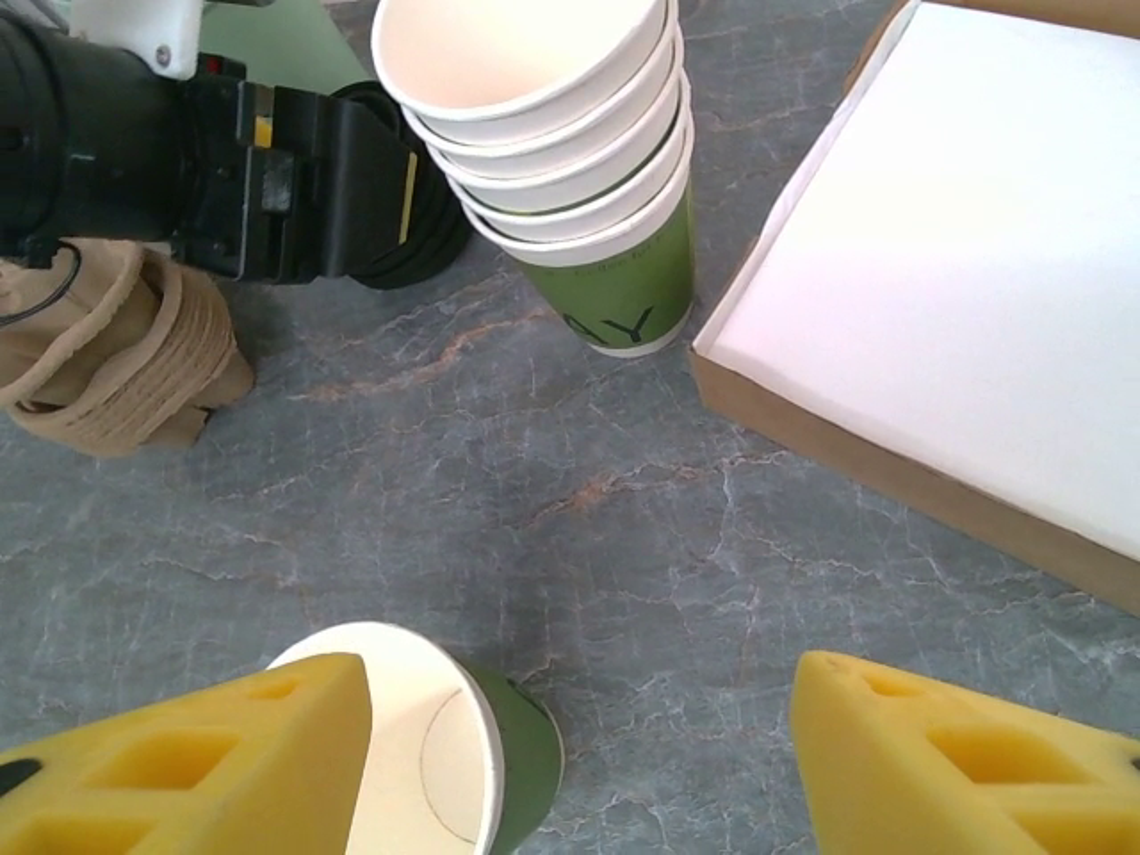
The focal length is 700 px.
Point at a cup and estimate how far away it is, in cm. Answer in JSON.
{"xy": [492, 72], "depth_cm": 21.1}
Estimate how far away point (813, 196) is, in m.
0.289
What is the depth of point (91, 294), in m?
0.319
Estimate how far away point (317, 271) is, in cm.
24.6
